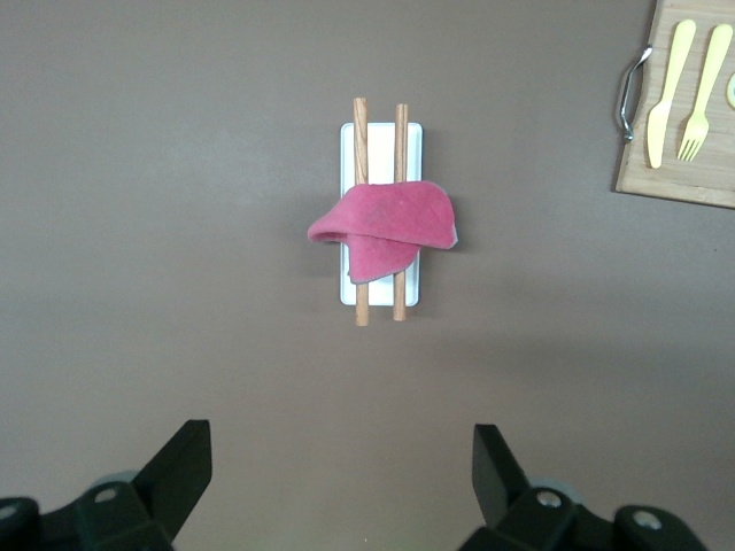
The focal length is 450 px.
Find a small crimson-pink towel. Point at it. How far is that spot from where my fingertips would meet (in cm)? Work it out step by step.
Where the fingertips would meet: at (343, 448), depth ≈ 16.4 cm
Small crimson-pink towel: at (384, 220), depth ≈ 47.2 cm
Forward = object depth − fingertip depth = 47.2 − 16.4 = 30.8 cm
Right of the fingertips ≈ 2.4 cm
Down from the fingertips ≈ -12.5 cm
Total distance = √(forward² + right² + down²) = √(30.8² + 2.4² + (-12.5)²) = 33.3 cm
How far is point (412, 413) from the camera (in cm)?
63.8
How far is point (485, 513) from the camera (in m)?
0.14
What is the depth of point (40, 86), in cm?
60.7
